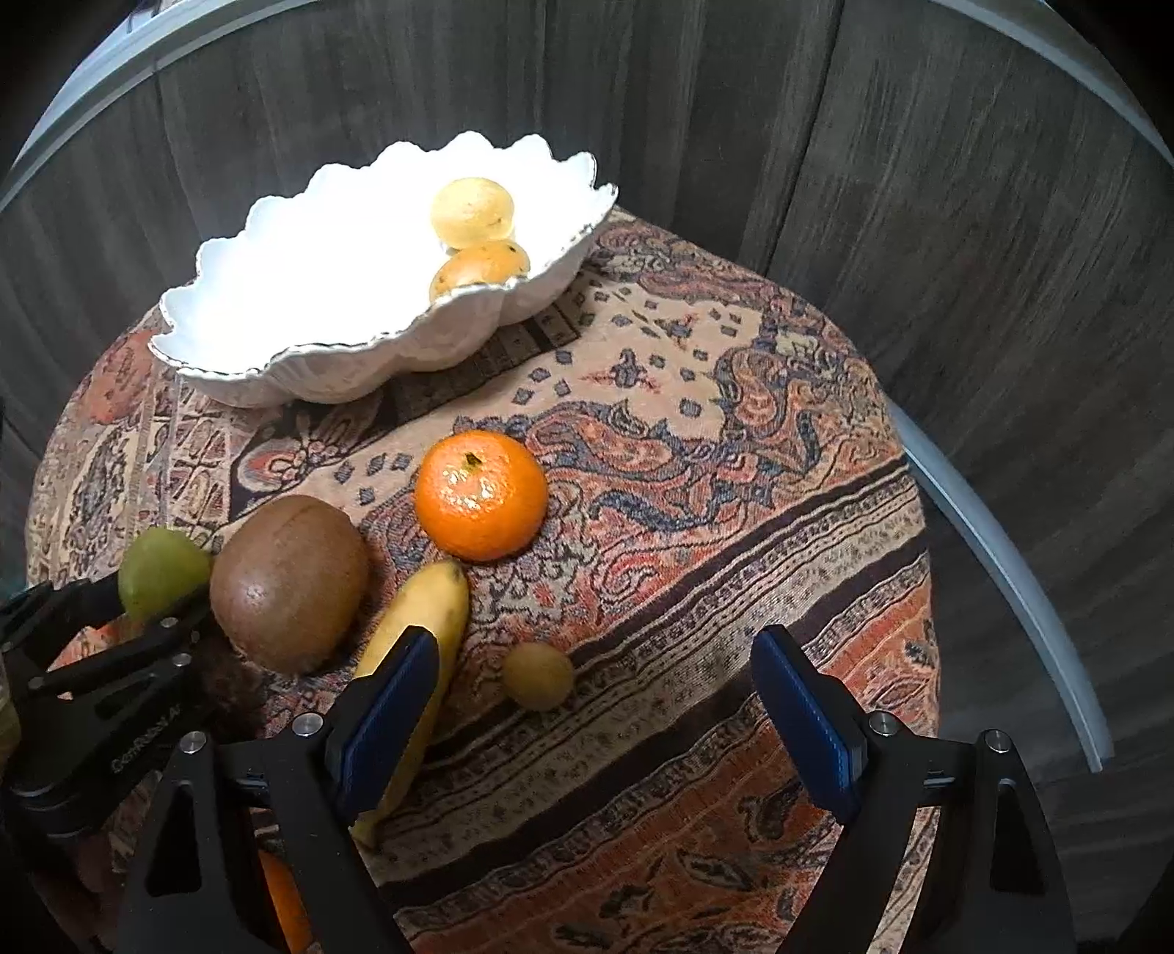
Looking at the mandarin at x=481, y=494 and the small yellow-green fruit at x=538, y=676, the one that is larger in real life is the mandarin.
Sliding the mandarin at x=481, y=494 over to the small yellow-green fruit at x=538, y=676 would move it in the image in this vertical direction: down.
